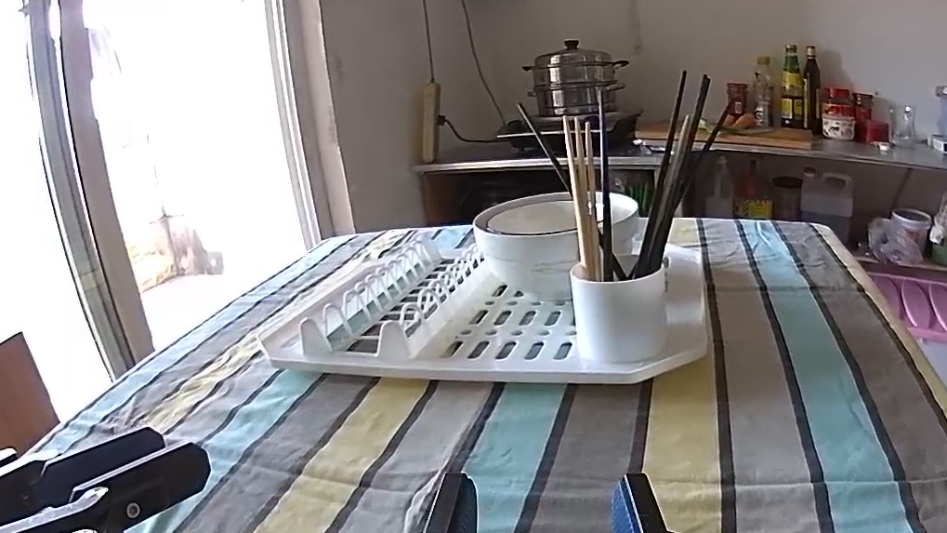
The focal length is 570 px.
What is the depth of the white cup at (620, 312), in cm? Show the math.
Actual size ≈ 6.5 cm
Endpoints: (574, 315), (666, 310)
Size in pixels = √((666 - 574)² + (315 - 310)²) = 92 px
Distance from the camera = focal length × actual size / size in pixels = 570 × 6.5 / 92 = 40.3 cm
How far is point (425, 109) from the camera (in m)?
1.53
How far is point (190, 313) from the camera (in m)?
2.64
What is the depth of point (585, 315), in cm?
40.1
